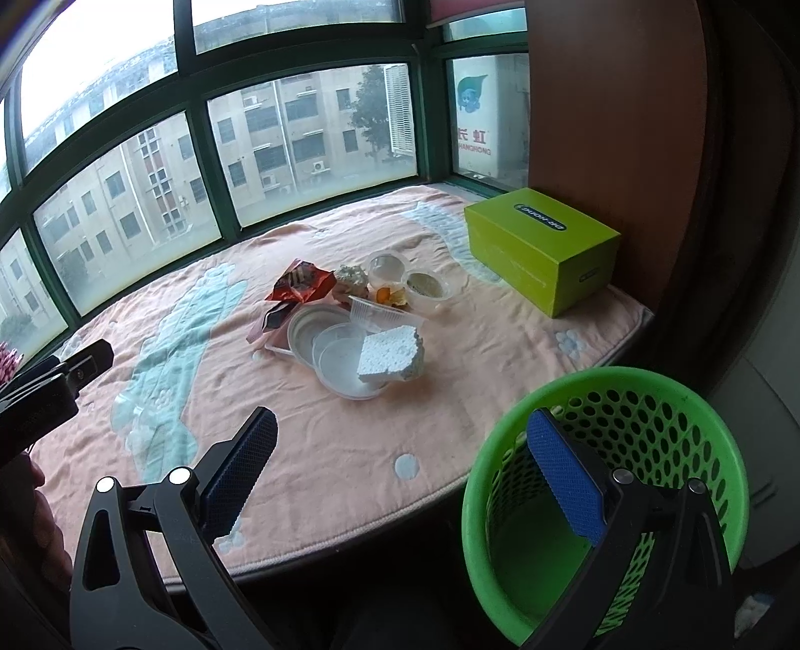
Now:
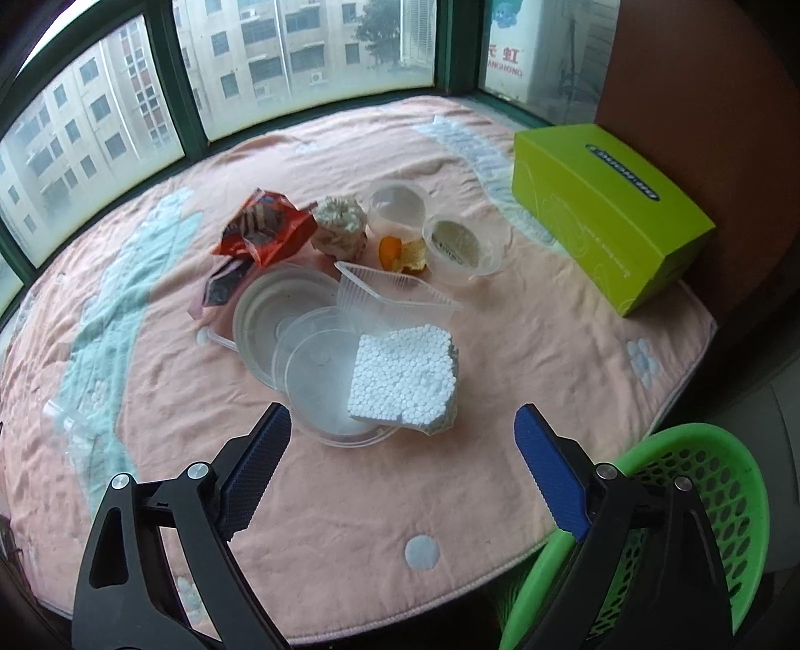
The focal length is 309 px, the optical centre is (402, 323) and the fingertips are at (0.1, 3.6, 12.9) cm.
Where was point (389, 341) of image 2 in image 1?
[381, 336]
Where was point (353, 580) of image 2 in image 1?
[358, 489]
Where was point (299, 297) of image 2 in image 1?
[326, 322]
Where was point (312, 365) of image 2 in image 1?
[336, 356]
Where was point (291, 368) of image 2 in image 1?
[322, 359]
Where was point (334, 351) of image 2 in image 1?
[349, 350]
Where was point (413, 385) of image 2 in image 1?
[394, 354]
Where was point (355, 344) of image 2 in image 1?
[361, 343]
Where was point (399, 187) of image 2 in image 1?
[387, 255]
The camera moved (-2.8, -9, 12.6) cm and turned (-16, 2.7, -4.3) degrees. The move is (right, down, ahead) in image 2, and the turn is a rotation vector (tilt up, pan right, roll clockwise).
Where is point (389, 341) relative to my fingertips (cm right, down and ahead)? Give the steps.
In image 1: (381, 336)
Lens distortion: small
Corrected for the turn = (381, 336) rotated by (16, -2.7, 4.3) degrees = (368, 246)
Parallax in y = 246 - 341 = -95 px
Pixels from centre = 246 - 323 = -77 px
Depth = (focal length * move down - pixels from centre * move ahead) / parallax = (309 * (-9) - (-77) * 12.6) / (-95) = (-2781 - (-970.2)) / (-95) = -1810.8 / (-95) = 19.1 cm
Right of the camera = (x - centre x) * depth / focal length = (389 - 402) * 19.1 / 309 = -0.8 cm
Down from the camera = (y - centre y) * depth / focal length = (341 - 323) * 19.1 / 309 = 1.1 cm
Offset = (right, down, depth) - fingertips = (-0.8, 1.1, 19.1) - (0.1, 3.6, 12.9) = (-0.9, -2.5, 6.2) cm
If I closed now, would that point be between the fingertips? no
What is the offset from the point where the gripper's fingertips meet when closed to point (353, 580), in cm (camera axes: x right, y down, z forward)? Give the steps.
In image 1: (358, 489)
Lens distortion: too large to triangulate
Estimated depth: about 14.0 cm
Right of the camera: about -3.1 cm
Down from the camera: about 16.0 cm
Offset = (right, down, depth) - fingertips = (-3.1, 16.0, 14.0) - (0.1, 3.6, 12.9) = (-3.2, 12.4, 1.1) cm
If I closed now, would that point be between the fingertips? no
